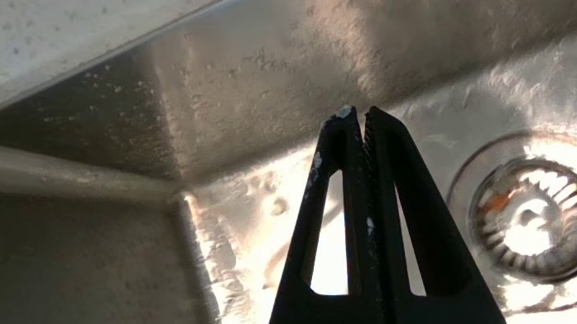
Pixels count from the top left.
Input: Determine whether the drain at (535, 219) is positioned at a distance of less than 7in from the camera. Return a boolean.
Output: false
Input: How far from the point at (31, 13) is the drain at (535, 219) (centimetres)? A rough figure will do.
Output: 32cm
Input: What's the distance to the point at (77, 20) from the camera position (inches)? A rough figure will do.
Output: 8in
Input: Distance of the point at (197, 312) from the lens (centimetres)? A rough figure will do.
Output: 41cm
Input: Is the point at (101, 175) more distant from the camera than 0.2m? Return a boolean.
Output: true
